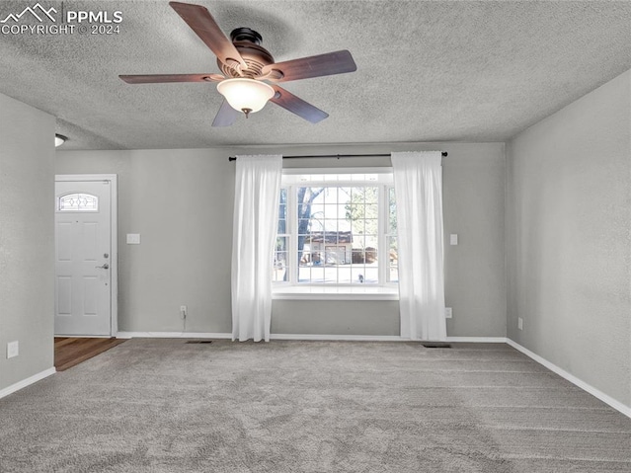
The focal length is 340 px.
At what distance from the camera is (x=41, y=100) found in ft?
9.21

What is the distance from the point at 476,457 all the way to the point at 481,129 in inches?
119

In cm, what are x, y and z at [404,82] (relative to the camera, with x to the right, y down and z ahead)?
(65, -112, 250)

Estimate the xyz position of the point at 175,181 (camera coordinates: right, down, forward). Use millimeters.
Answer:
(-1769, -698, 4326)

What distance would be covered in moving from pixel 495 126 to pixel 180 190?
3674mm

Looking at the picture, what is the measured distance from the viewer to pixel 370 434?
213 cm

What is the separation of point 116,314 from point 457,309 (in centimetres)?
423

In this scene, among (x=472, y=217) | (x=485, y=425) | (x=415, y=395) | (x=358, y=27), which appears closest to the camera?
(x=358, y=27)

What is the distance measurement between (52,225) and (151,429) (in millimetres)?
2152

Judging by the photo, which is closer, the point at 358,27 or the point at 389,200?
the point at 358,27

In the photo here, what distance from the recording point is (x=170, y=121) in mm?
3356

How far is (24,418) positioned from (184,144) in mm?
2988

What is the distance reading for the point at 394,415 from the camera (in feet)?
7.78

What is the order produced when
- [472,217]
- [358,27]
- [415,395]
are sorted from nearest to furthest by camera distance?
[358,27] < [415,395] < [472,217]

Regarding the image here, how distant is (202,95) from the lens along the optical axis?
274cm

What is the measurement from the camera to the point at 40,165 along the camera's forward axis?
3028 mm

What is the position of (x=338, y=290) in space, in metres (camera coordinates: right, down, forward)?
(0.29, 0.70, 4.41)

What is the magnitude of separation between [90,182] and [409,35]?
13.8 ft

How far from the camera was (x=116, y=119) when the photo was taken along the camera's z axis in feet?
10.8

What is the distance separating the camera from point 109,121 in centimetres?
334

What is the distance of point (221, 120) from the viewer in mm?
2343

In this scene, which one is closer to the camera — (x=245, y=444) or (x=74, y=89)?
(x=245, y=444)
